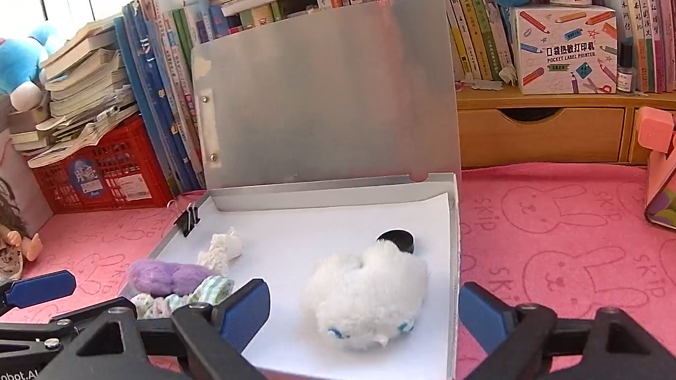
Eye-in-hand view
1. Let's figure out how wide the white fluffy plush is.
8.9 centimeters
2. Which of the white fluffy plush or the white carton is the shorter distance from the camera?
the white fluffy plush
